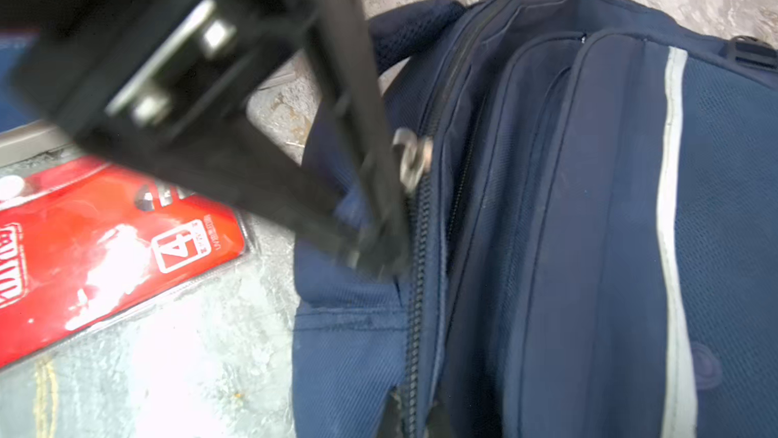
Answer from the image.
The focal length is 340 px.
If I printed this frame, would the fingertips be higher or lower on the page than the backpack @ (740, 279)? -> Lower.
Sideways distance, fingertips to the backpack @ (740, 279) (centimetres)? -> 12.9 centimetres to the right.
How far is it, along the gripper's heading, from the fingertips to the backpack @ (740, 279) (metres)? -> 0.044 metres.
